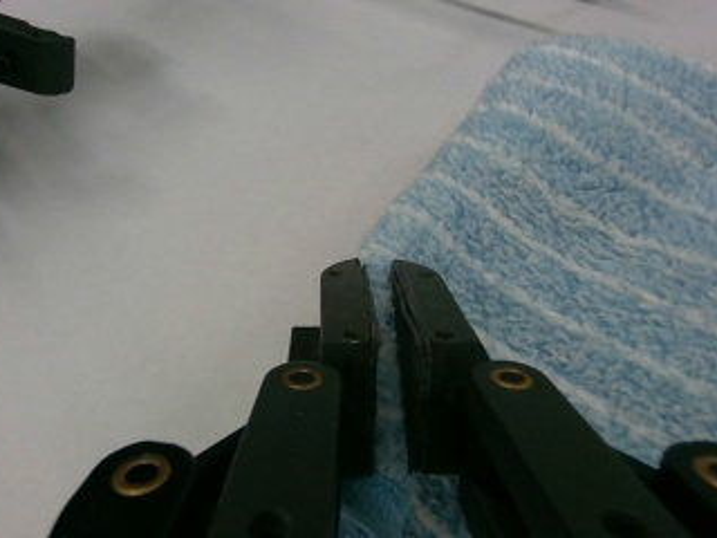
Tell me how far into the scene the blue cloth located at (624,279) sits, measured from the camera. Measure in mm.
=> 109 millimetres
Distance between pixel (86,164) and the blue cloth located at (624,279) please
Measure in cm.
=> 21.8 centimetres
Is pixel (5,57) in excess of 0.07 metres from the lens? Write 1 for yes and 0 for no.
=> 1
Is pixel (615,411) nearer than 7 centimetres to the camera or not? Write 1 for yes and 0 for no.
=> 0
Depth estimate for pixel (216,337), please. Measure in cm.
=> 15.3 centimetres
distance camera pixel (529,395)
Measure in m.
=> 0.066 metres
